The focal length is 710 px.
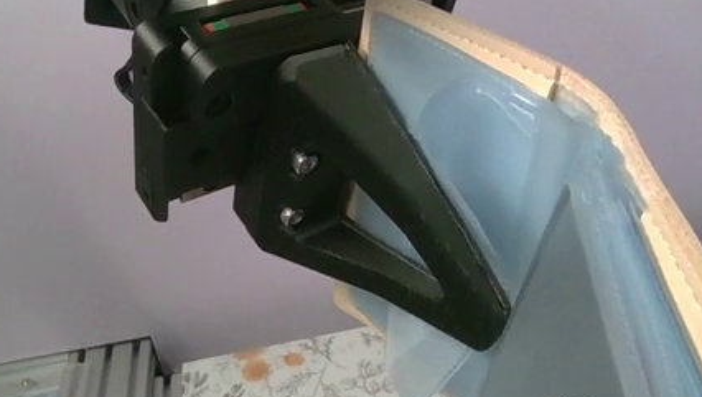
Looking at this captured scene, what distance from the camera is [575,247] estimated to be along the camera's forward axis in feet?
0.414

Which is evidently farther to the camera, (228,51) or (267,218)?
(267,218)

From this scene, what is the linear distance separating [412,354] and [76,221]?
56.5 centimetres

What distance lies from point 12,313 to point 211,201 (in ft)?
0.807

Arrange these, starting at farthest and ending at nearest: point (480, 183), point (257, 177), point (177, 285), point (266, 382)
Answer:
point (177, 285)
point (266, 382)
point (257, 177)
point (480, 183)

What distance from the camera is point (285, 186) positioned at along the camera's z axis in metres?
0.192

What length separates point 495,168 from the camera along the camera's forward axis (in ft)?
0.509

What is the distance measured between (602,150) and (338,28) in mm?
79

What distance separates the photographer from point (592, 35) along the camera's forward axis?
27.26 inches

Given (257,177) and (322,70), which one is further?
(257,177)

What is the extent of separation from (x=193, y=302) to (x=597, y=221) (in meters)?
0.665

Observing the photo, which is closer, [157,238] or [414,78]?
[414,78]

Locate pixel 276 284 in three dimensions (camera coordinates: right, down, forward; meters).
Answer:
(-0.082, 0.091, 0.753)

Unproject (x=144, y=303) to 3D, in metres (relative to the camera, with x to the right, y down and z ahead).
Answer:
(-0.220, 0.112, 0.734)

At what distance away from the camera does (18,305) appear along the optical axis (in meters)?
0.708

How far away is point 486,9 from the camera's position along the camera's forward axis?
0.660 m

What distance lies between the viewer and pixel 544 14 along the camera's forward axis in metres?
0.674

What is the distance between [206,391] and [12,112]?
322 millimetres

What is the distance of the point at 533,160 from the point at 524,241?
0.058ft

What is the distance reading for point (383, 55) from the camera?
0.174m

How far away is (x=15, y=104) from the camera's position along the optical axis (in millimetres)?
613

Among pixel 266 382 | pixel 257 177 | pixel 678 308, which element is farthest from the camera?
pixel 266 382

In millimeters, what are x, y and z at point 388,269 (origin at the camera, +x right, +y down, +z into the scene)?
(9, 18, 186)
